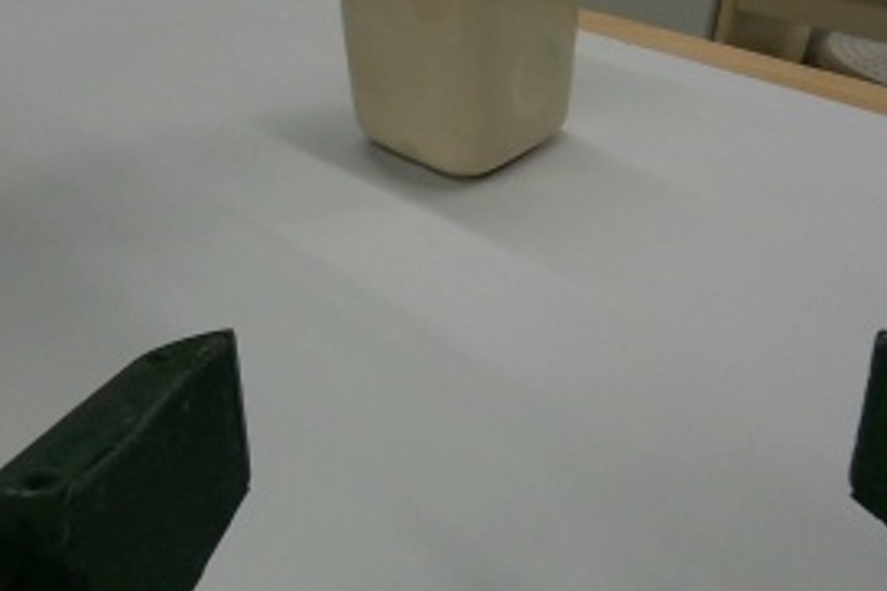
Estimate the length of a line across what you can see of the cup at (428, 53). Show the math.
True size ≈ 9.5 cm
Edge pixels: (349, 53), (573, 53)
Size in the image = 573 − 349 = 224 px
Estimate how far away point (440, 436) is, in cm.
19.9
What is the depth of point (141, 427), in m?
0.071
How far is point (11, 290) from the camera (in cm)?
24.9
